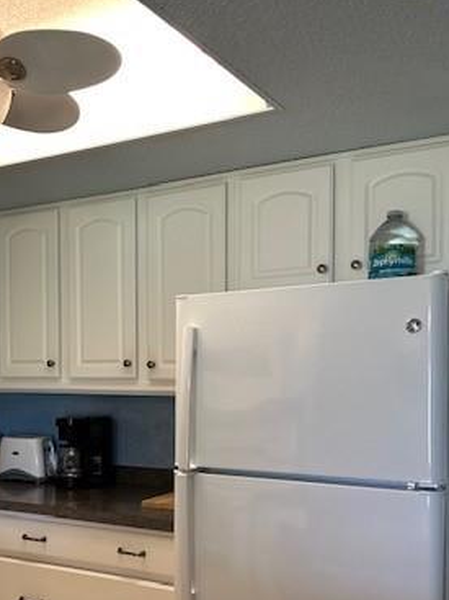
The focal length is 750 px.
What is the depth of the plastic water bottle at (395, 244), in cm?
227.1
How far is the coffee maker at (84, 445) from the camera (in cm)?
316.2
